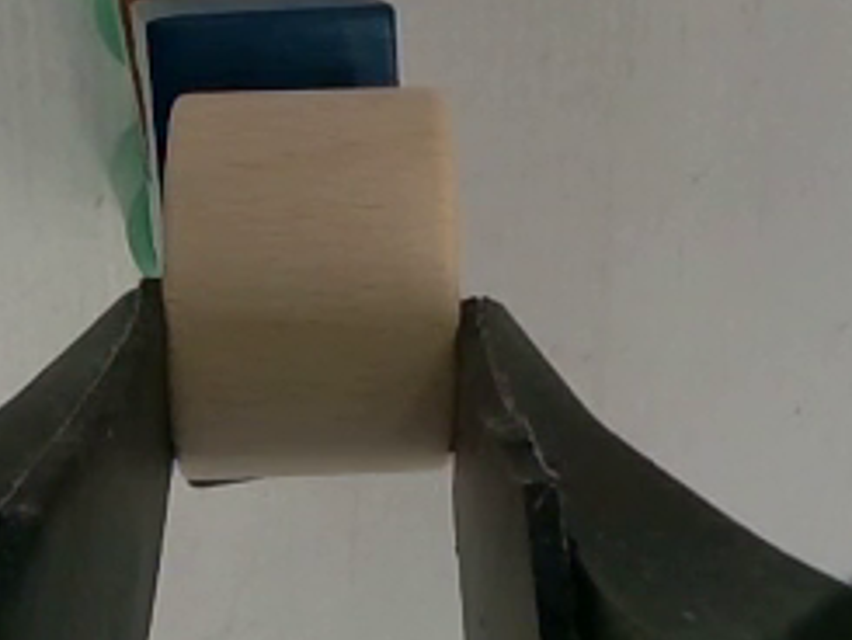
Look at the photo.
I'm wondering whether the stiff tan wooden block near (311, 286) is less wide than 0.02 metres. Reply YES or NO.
NO.
